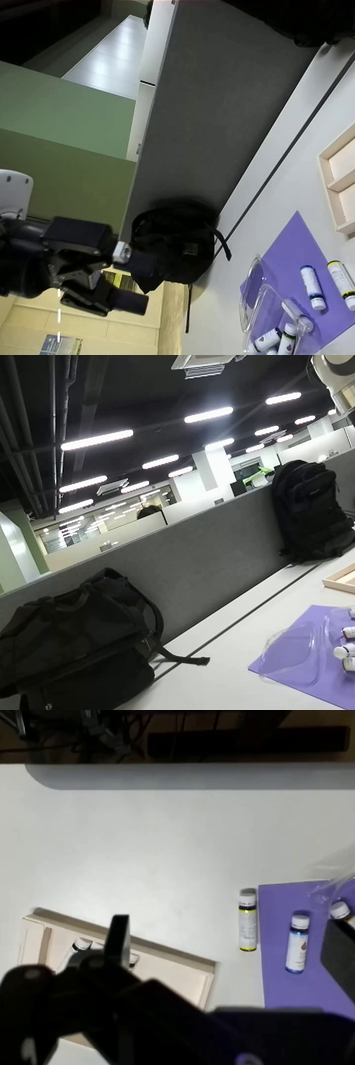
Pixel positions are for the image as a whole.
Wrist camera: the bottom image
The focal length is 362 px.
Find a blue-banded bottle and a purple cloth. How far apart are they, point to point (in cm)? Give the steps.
Blue-banded bottle: pixel (296, 945), depth: about 48.1 cm
Purple cloth: pixel (280, 993), depth: about 52.3 cm
Gap in the image plane: about 7.6 cm
Depth gap = 52.3 - 48.1 = 4.2 cm
Distance = sqrt(gap in the image plane^2 + depth gap^2) = sqrt(7.6^2 + 4.2^2) = 8.7 cm
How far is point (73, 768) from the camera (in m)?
0.495
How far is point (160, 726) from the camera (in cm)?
112.9
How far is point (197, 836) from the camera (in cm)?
49.0
